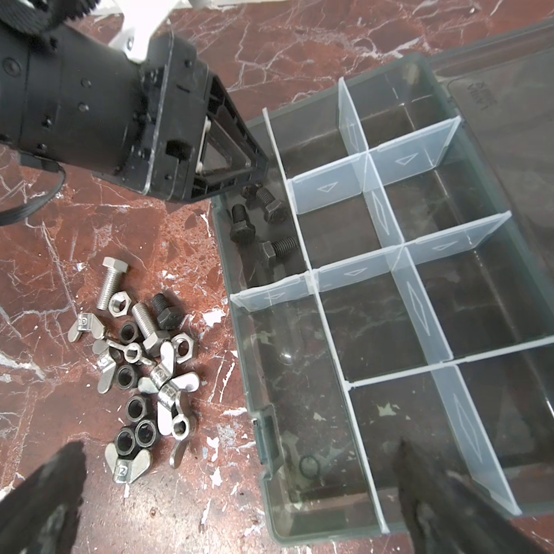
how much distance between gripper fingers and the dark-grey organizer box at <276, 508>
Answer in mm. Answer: I'd put it at 147 millimeters.
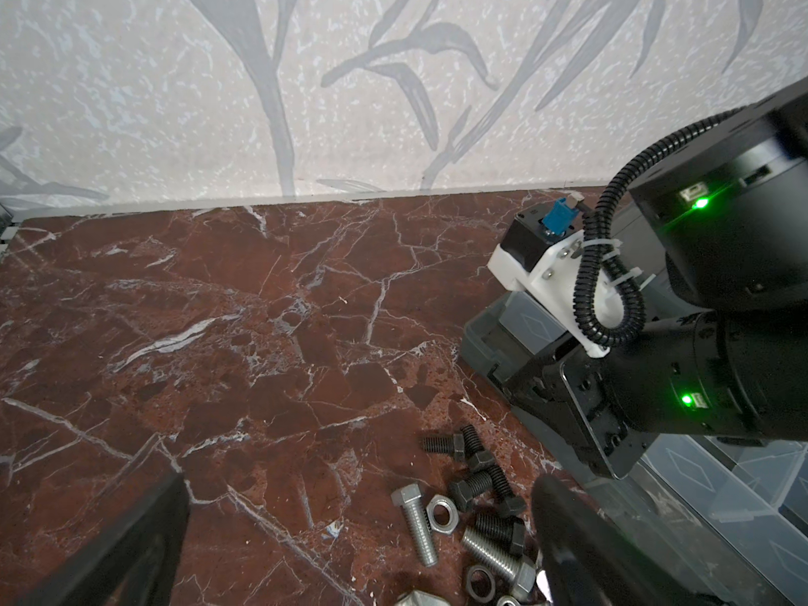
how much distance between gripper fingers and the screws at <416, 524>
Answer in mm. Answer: I'd put it at 197 millimeters.
